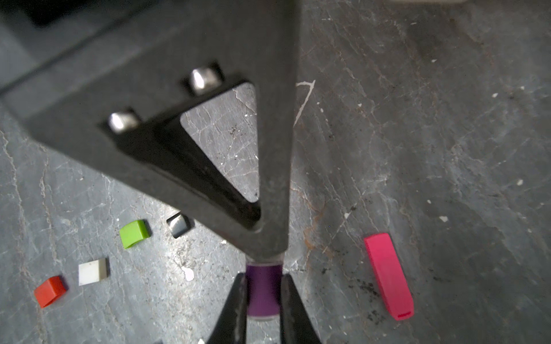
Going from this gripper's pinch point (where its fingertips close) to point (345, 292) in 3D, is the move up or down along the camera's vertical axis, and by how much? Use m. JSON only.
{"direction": "down", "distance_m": 0.040}

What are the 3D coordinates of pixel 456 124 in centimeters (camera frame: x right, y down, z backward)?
(16.6, -3.9, -16.8)

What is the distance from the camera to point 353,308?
6.09 inches

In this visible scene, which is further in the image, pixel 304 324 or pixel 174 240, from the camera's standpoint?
pixel 174 240

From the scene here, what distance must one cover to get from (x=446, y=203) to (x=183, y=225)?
0.222 meters

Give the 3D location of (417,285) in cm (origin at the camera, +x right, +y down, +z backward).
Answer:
(12.1, 8.4, -15.4)

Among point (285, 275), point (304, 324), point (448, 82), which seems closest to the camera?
point (304, 324)

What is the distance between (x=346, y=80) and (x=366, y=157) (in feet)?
0.228

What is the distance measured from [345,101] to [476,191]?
0.129 metres

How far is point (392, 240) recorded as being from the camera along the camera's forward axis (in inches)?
6.28

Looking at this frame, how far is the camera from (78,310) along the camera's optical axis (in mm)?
165

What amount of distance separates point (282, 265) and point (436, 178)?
15.9cm

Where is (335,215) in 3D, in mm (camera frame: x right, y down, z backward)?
(59, 34, -164)

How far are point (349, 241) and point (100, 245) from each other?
0.712 ft

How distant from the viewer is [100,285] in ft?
0.549

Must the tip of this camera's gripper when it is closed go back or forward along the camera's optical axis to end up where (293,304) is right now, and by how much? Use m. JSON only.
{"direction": "back", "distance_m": 0.022}

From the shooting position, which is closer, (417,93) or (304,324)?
(304,324)

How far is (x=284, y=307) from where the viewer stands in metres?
0.072

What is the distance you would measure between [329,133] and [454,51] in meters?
0.136

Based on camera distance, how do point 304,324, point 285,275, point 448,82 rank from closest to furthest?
point 304,324 < point 285,275 < point 448,82

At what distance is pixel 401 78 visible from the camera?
17.7 cm

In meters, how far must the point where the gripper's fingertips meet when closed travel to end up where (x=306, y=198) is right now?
0.085

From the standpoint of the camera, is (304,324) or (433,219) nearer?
(304,324)

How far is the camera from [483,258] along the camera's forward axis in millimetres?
154

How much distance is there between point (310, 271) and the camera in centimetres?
16.0

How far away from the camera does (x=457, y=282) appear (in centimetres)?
15.3

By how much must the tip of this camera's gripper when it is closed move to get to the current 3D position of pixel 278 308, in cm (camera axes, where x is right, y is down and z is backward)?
(0.5, 0.6, 0.9)
